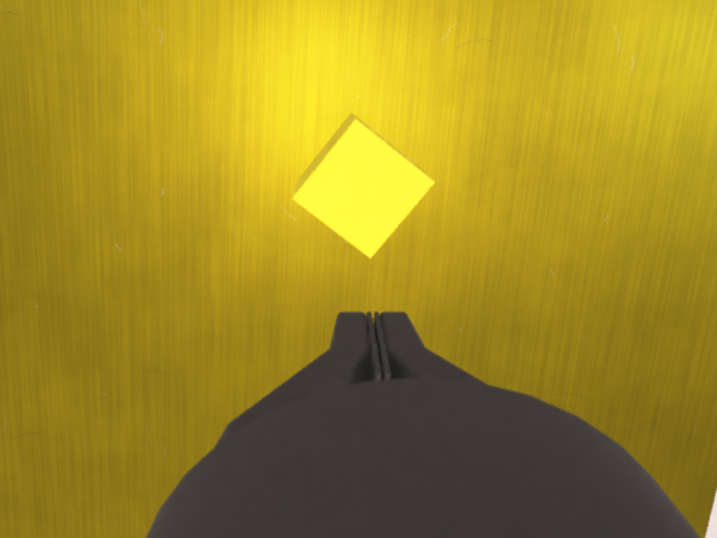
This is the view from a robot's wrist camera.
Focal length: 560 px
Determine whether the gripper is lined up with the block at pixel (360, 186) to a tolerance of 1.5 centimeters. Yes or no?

no

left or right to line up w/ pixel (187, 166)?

left

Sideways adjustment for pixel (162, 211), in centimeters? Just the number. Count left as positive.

+9.2

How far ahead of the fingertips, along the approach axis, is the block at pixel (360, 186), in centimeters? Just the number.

8.7

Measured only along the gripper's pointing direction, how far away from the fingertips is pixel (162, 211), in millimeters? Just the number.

127

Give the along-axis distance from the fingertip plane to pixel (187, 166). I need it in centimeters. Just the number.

12.7

